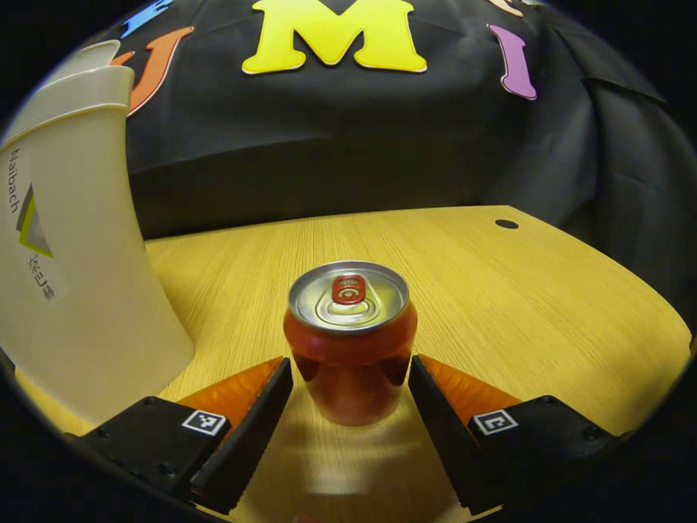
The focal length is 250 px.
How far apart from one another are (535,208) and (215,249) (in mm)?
777

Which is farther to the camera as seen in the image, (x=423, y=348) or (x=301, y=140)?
(x=301, y=140)

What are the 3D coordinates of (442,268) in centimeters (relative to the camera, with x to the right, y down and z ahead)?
(11.7, 1.1, 29.5)

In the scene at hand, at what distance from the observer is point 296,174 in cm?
41.7

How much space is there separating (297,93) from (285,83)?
3.2 cm

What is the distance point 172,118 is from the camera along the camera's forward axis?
29.5 cm

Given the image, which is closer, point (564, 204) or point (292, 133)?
point (292, 133)

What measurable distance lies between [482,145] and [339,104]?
31.7 centimetres

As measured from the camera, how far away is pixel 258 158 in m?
0.382

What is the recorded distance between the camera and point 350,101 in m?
0.348

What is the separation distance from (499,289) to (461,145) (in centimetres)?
36.0

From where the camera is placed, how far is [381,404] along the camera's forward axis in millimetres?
116

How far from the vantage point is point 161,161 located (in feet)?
1.085

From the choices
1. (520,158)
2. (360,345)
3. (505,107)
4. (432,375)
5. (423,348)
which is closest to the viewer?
(360,345)

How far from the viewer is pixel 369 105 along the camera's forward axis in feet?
1.172

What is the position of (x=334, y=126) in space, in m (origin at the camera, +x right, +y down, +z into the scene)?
(-0.026, -0.264, 0.373)

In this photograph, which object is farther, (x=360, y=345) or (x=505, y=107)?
(x=505, y=107)

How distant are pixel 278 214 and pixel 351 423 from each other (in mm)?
429

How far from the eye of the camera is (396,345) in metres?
0.096

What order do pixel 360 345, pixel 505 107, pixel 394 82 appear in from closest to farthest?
pixel 360 345 → pixel 394 82 → pixel 505 107

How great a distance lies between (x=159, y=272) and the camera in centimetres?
32.6

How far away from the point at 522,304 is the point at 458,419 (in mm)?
204

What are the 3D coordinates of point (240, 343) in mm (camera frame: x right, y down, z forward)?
(-100, 85, 204)
